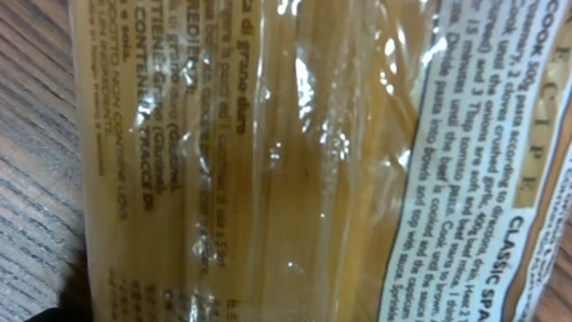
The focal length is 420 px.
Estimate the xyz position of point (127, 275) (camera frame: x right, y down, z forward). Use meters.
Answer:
(-0.027, 0.019, 0.068)

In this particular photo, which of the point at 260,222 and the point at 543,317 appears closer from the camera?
the point at 260,222

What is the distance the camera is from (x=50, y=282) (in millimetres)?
91

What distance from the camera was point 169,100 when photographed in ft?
0.200

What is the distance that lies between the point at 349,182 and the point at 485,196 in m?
0.020

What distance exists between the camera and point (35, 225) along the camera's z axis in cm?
8.6

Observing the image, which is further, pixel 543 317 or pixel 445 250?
pixel 543 317

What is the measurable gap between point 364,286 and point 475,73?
0.114ft

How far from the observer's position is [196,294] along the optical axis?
2.65 inches

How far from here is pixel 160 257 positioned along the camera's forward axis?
66 millimetres

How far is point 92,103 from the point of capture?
0.063 metres

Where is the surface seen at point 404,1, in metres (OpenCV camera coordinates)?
(0.016, -0.021, 0.056)

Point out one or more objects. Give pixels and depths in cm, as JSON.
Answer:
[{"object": "packet", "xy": [290, 143], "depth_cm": 6.2}]

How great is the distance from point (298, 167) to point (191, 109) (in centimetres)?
1.8

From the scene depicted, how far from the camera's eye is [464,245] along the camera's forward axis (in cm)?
6.3

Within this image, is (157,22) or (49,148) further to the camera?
(49,148)

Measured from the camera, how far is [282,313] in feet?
0.222

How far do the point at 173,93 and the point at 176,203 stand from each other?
17 mm
